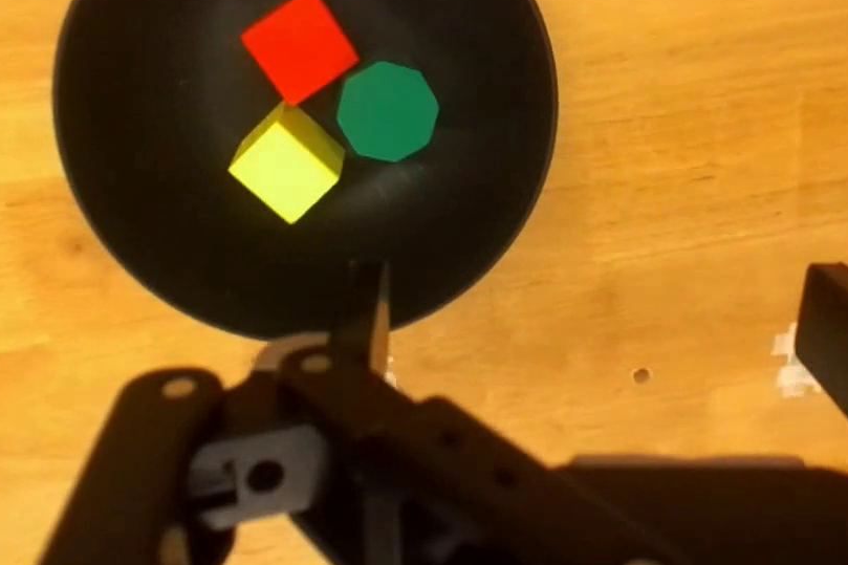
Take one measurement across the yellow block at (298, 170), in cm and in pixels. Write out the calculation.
Physical size ≈ 3.5 cm
Edge pixels: (253, 130), (325, 193)
Size in pixels = √((325 − 253)² + (193 − 130)²) = 96 px
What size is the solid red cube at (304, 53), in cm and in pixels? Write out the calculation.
Physical size ≈ 3.3 cm
Edge pixels: (275, 11), (326, 85)
Size in pixels = √((326 − 275)² + (85 − 11)²) = 90 px
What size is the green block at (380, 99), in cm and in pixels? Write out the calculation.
Physical size ≈ 3.9 cm
Edge pixels: (364, 69), (410, 154)
Size in pixels = √((410 − 364)² + (154 − 69)²) = 97 px
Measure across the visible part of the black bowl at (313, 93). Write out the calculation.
Physical size ≈ 16.6 cm
Edge pixels: (55, 118), (553, 70)
Size in pixels = √((553 − 55)² + (118 − 70)²) = 500 px
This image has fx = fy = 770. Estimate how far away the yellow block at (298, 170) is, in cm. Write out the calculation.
Distance from the camera = focal length × physical size ÷ size in pixels = 770 × 3.5 ÷ 96 = 28.1 cm
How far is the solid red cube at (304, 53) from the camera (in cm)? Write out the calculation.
Distance from the camera = focal length × physical size ÷ size in pixels = 770 × 3.3 ÷ 90 = 28.2 cm
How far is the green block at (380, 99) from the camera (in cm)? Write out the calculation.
Distance from the camera = focal length × physical size ÷ size in pixels = 770 × 3.9 ÷ 97 = 31.0 cm
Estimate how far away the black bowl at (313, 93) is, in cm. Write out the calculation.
Distance from the camera = focal length × physical size ÷ size in pixels = 770 × 16.6 ÷ 500 = 25.6 cm
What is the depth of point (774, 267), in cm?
39.9
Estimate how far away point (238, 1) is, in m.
0.306
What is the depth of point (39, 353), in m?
0.349
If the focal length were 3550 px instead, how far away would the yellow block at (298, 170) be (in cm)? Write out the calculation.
Distance from the camera = focal length × physical size ÷ size in pixels = 3550 × 3.5 ÷ 96 = 129.4 cm
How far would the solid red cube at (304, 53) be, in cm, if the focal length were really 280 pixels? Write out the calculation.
Distance from the camera = focal length × physical size ÷ size in pixels = 280 × 3.3 ÷ 90 = 10.3 cm
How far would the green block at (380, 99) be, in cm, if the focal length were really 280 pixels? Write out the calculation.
Distance from the camera = focal length × physical size ÷ size in pixels = 280 × 3.9 ÷ 97 = 11.3 cm
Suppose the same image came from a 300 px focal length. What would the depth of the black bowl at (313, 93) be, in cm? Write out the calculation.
Distance from the camera = focal length × physical size ÷ size in pixels = 300 × 16.6 ÷ 500 = 10.0 cm
